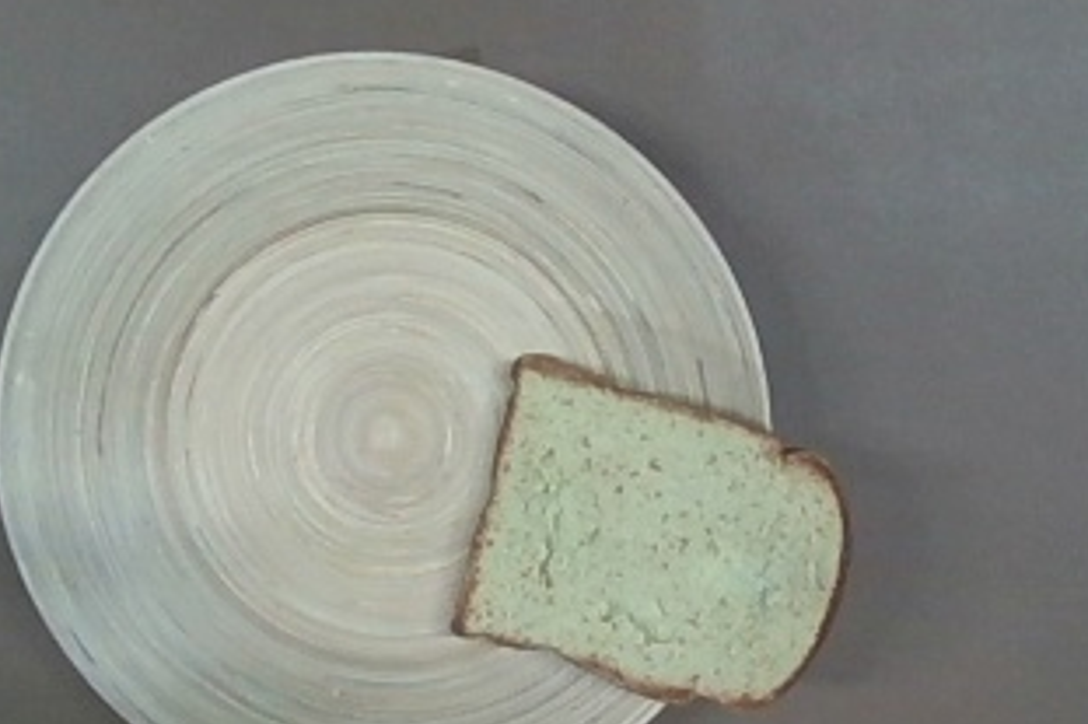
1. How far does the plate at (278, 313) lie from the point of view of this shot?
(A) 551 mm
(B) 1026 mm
A
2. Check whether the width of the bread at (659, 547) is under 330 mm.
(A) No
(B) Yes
B
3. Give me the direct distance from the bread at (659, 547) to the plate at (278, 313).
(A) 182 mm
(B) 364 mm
A
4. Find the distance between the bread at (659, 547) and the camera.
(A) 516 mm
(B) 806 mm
A
